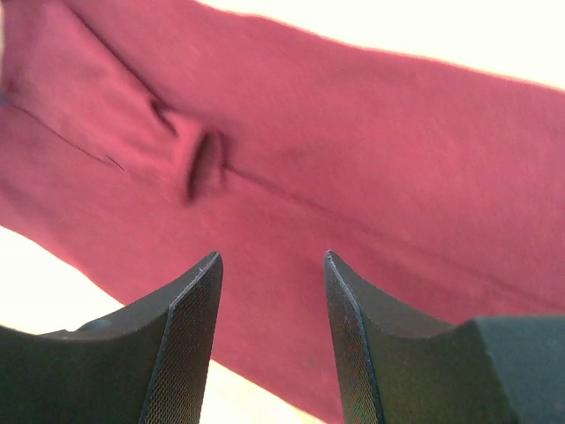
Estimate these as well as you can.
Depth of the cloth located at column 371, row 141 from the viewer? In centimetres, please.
The camera is 19.9 centimetres from the cloth located at column 371, row 141.
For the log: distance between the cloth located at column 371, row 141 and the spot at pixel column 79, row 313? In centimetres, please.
About 26.7 centimetres.
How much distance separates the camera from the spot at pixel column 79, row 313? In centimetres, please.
Depth: 28.5 centimetres.
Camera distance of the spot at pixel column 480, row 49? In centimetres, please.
18.5 centimetres or so.
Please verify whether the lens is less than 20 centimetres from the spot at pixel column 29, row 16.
no
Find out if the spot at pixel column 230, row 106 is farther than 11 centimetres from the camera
yes
